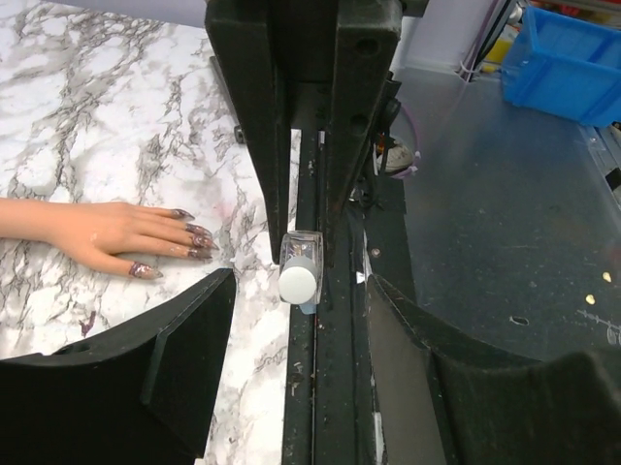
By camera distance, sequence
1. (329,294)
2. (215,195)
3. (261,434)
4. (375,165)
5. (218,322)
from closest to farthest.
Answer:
1. (218,322)
2. (261,434)
3. (329,294)
4. (215,195)
5. (375,165)

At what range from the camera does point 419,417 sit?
0.072m

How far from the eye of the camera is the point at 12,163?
0.479m

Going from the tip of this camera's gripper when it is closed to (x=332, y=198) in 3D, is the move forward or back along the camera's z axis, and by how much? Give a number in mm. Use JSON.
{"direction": "forward", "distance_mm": 26}

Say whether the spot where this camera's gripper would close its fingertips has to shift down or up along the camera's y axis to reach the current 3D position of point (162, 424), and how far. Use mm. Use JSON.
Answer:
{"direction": "down", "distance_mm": 22}

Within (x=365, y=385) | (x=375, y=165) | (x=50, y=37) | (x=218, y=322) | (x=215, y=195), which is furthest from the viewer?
(x=50, y=37)

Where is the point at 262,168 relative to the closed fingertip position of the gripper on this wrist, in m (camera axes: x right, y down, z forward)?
(-0.016, -0.050, 0.020)

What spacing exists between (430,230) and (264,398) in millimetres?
314

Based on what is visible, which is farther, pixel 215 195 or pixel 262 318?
pixel 215 195

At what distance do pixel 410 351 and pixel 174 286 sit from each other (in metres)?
0.390

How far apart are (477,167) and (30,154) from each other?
2.146 feet

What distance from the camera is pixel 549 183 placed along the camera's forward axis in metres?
0.631

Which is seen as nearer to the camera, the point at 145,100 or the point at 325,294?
the point at 325,294

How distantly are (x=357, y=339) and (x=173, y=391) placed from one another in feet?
1.183

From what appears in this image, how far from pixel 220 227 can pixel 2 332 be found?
243 mm

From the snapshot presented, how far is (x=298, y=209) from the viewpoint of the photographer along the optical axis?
0.516 metres

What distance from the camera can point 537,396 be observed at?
1.60 inches

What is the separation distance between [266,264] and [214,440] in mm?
194

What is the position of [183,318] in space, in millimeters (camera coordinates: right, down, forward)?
(-32, 20, 95)

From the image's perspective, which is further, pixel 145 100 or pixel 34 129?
pixel 145 100

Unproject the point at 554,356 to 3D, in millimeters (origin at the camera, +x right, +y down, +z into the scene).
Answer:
(292, 145, 455)

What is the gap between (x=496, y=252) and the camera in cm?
53.0

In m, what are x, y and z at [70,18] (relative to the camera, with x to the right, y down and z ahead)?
(-0.428, -0.386, 0.663)

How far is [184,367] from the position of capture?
0.307 ft

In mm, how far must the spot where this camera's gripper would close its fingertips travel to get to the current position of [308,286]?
5

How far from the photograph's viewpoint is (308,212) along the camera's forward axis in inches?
20.30

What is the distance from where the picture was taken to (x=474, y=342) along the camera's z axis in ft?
0.273
